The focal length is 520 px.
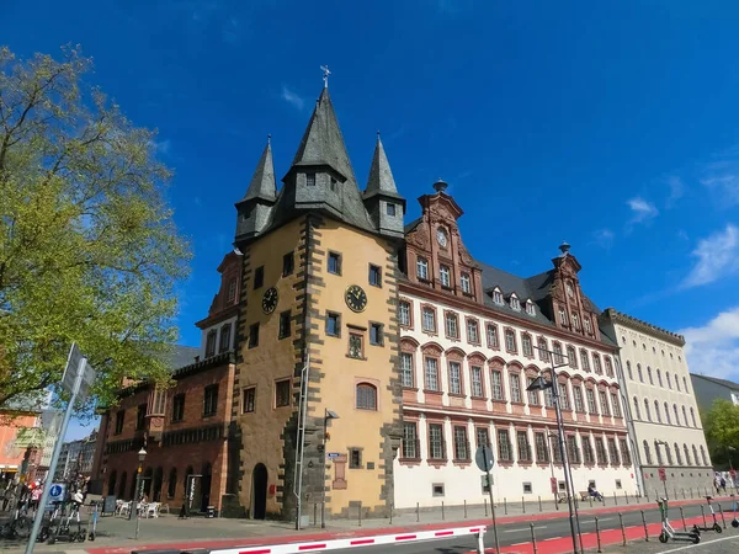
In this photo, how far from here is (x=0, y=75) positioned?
677 inches

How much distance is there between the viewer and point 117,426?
42844mm

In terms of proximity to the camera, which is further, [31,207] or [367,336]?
[367,336]

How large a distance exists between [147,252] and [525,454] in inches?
1134

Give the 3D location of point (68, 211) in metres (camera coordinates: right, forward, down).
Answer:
(-9.55, 16.44, -2.09)

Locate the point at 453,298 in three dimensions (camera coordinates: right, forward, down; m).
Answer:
(5.85, 35.94, 1.49)

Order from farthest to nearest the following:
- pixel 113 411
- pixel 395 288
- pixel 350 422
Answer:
pixel 113 411 > pixel 395 288 > pixel 350 422

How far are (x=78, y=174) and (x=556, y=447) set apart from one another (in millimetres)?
35750

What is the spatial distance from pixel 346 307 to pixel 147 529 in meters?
13.5

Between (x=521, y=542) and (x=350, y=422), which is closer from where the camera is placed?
(x=521, y=542)

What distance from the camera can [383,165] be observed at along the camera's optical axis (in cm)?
3400

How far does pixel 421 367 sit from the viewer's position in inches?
1276

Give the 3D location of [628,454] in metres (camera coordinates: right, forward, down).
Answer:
(22.96, 45.91, 15.76)

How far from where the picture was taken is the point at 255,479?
26016 millimetres

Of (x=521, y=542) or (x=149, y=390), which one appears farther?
(x=149, y=390)

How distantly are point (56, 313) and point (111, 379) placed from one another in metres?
3.23

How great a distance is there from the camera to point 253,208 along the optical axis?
32.8m

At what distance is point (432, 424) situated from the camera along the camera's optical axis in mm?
31703

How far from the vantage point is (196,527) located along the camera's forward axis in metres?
21.8

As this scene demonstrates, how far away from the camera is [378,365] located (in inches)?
1110

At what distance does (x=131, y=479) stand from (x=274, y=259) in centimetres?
2094

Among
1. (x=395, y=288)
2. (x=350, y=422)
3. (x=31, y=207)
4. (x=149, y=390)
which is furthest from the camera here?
(x=149, y=390)

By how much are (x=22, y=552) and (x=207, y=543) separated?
4.93 meters
